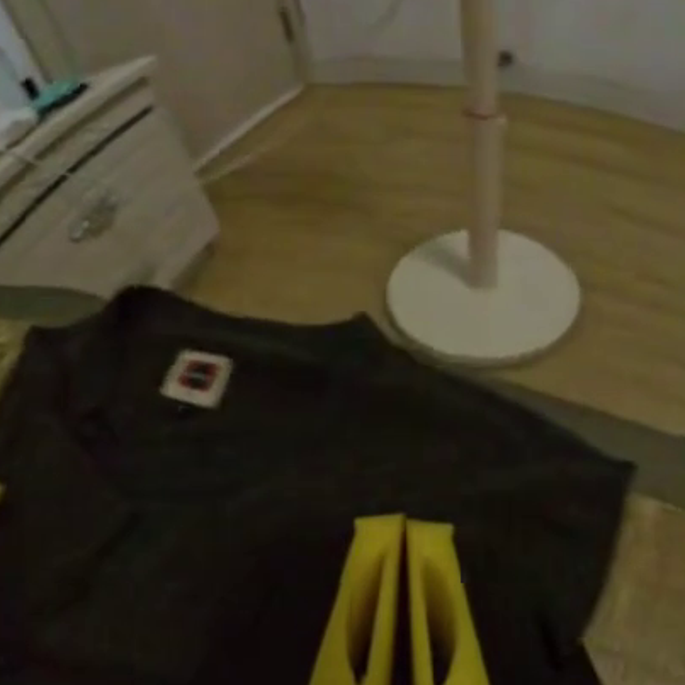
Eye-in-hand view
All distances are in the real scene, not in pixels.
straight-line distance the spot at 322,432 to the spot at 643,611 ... 17.5 centimetres
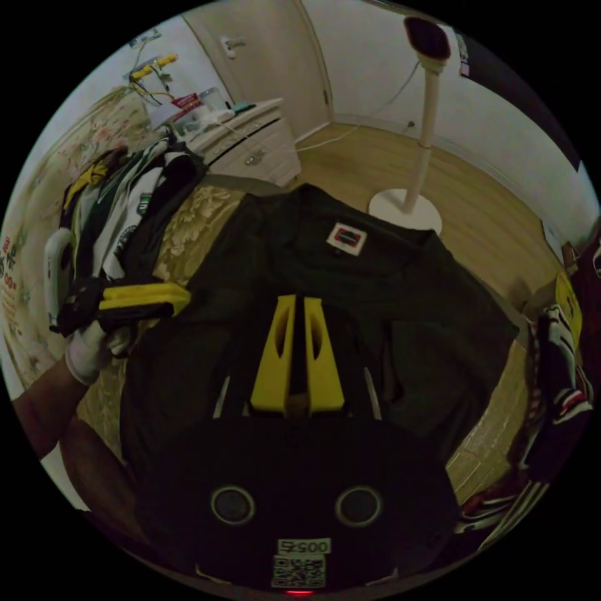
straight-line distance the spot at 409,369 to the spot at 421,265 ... 11.0 centimetres
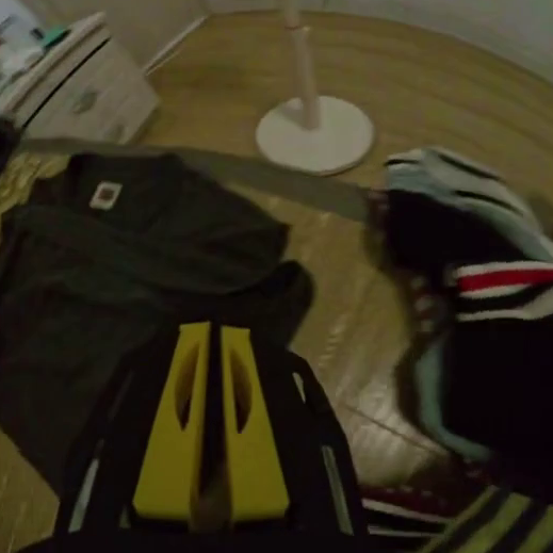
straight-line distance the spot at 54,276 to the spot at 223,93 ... 112.4 centimetres
